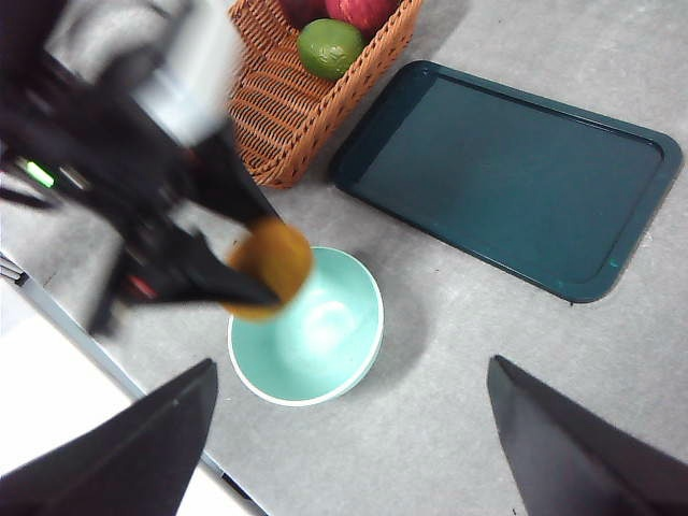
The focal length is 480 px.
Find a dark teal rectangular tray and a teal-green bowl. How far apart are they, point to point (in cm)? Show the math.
Dark teal rectangular tray: pixel (548, 188), depth ≈ 40.2 cm
Teal-green bowl: pixel (302, 357), depth ≈ 40.0 cm
Gap across the image ≈ 24.7 cm
Depth gap = 40.2 - 40.0 = 0.2 cm
Distance = sqrt(gap across the image^2 + depth gap^2) = sqrt(24.7^2 + 0.2^2) = 24.7 cm
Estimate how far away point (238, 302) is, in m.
0.268
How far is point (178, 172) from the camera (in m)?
0.235
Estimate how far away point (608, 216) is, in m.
0.378
